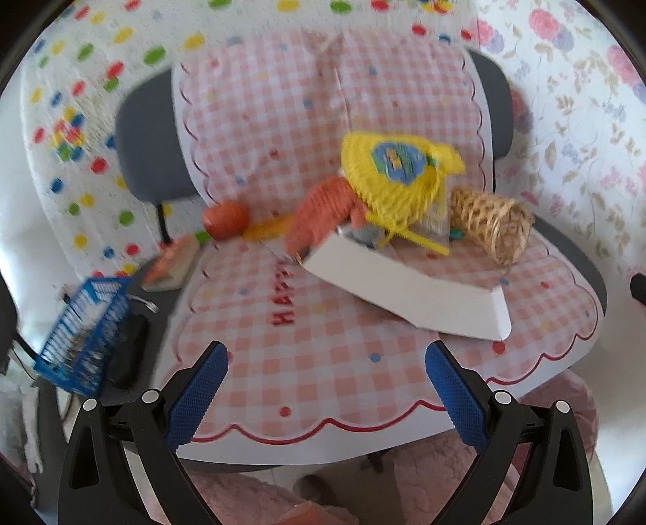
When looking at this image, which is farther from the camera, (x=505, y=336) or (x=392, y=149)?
(x=392, y=149)

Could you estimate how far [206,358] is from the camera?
0.088 metres

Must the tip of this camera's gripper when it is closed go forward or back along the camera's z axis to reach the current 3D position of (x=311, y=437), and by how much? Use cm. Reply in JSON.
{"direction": "forward", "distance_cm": 3.0}

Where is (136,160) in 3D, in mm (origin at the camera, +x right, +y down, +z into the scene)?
(-349, -212, 326)

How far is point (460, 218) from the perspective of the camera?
0.308 metres

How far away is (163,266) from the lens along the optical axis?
12.68 inches

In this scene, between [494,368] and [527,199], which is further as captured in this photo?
[527,199]

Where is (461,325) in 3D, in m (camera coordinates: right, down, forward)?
(0.130, 0.048, 0.209)

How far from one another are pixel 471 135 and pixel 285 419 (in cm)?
54.3

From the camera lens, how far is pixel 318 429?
0.164m

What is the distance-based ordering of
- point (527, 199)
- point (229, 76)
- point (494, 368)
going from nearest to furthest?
point (494, 368) < point (229, 76) < point (527, 199)

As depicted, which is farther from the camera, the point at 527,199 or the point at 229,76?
the point at 527,199

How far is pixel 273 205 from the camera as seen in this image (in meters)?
0.430

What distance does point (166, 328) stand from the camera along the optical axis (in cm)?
25.4

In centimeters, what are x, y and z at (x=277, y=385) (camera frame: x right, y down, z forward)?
(-4.0, 9.2, 19.2)

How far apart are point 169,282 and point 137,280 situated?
0.301 feet

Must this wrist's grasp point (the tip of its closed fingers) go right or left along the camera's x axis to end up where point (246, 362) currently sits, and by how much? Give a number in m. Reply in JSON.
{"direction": "left", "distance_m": 0.073}

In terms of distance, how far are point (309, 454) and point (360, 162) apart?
1.013 feet

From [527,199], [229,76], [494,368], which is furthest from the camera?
[527,199]

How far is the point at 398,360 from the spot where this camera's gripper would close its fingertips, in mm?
99

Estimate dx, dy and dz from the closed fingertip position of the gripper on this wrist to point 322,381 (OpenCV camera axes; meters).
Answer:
(-0.002, 0.051, 0.059)

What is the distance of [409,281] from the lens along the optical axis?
0.839 feet

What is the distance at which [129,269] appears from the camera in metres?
0.576

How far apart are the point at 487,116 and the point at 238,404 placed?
61.3 cm

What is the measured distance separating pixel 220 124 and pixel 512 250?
49.0 centimetres

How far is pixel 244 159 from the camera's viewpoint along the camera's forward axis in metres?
0.364

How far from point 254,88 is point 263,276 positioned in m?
0.300
